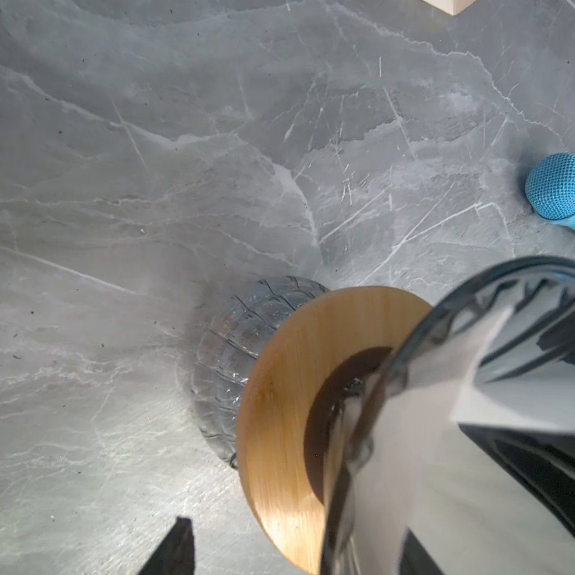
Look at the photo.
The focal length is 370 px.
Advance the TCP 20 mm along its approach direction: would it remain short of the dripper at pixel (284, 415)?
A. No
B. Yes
B
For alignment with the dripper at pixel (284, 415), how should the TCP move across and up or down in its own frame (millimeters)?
Left by 1 mm, up by 8 mm
